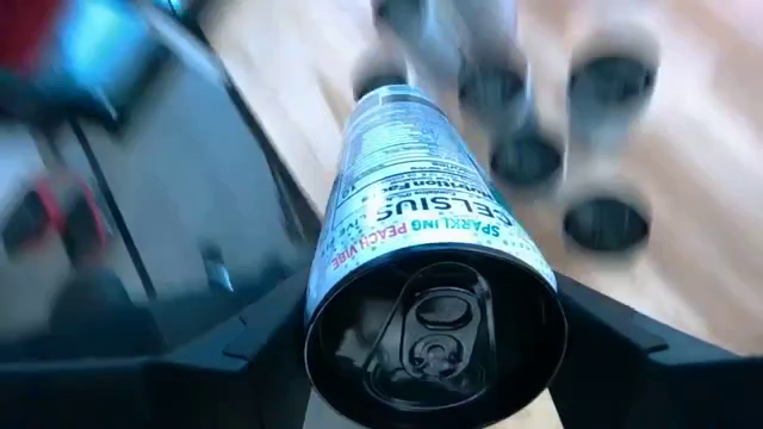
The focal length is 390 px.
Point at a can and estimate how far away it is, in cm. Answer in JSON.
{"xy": [435, 325], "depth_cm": 8.1}
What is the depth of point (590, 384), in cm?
7.3
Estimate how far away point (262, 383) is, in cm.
6.5
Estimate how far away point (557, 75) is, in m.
0.424
